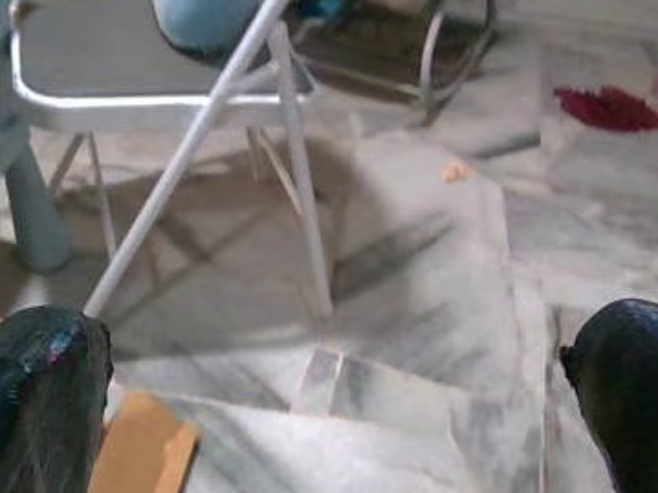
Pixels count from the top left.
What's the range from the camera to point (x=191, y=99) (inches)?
35.0 inches
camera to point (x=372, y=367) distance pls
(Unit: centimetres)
111.9 centimetres
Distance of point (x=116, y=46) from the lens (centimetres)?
97.0 centimetres
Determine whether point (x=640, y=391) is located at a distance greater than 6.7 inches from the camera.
No
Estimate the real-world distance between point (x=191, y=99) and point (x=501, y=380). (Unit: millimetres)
611 millimetres
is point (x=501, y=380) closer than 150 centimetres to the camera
Yes
